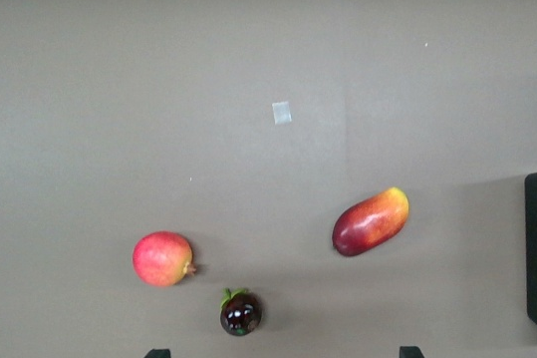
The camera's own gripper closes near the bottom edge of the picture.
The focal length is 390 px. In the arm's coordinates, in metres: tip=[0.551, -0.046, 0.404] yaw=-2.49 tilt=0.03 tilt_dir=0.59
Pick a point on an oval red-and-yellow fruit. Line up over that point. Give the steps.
Oval red-and-yellow fruit: pixel (374, 220)
Going straight down, the gripper lands at: (313, 228)
Error right in the image ≈ 0.082 m
Error up in the image ≈ 0.017 m
Image right, in the arm's axes = (cos(yaw), sin(yaw)) = (cos(-2.49), sin(-2.49)) = (-0.795, -0.606)
Image up, in the arm's axes = (-sin(yaw), cos(yaw)) = (0.606, -0.795)
Move = error right × image right + error up × image up = 0.082 × (-0.795, -0.606) + 0.017 × (0.606, -0.795) = (-0.055, -0.063) m
Target = tip + move = (0.551, -0.046) + (-0.055, -0.063) = (0.496, -0.109) m
Length of the move = √((-0.055)² + (-0.063)²) = 0.084 m
Already lined up (within 0.02 m)? 0.084 ≥ 0.02, so no
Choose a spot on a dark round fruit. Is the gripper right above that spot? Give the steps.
Dark round fruit: pixel (241, 313)
Going straight down, the gripper lands at: (313, 228)
Error right in the image ≈ -0.100 m
Error up in the image ≈ -0.110 m
Image right, in the arm's axes = (cos(yaw), sin(yaw)) = (cos(-2.49), sin(-2.49)) = (-0.795, -0.606)
Image up, in the arm's axes = (-sin(yaw), cos(yaw)) = (0.606, -0.795)
Move = error right × image right + error up × image up = -0.100 × (-0.795, -0.606) + (-0.110) × (0.606, -0.795) = (0.013, 0.148) m
Target = tip + move = (0.551, -0.046) + (0.013, 0.148) = (0.564, 0.102) m
Length of the move = √(0.013² + 0.148²) = 0.149 m
Lined up (within 0.02 m)? 0.149 ≥ 0.02, so no
